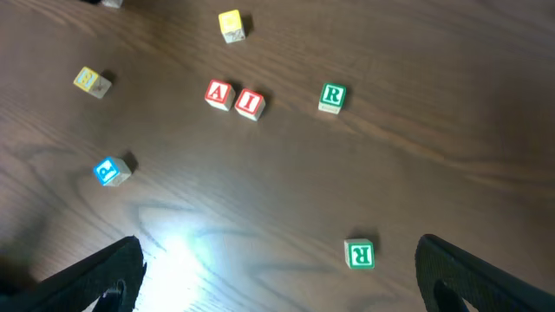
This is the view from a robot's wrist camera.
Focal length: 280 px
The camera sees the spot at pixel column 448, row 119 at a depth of 38.2 cm.
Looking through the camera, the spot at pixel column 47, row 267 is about 40.3 cm away.
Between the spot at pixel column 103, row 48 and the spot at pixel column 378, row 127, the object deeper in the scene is the spot at pixel column 103, row 48.
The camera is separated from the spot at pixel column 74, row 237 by 40.6 cm.
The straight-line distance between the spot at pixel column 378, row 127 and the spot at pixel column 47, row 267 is 51.4 cm.
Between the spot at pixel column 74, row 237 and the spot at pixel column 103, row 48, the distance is 29.5 cm.
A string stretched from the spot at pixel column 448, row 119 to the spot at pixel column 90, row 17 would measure 57.5 cm.
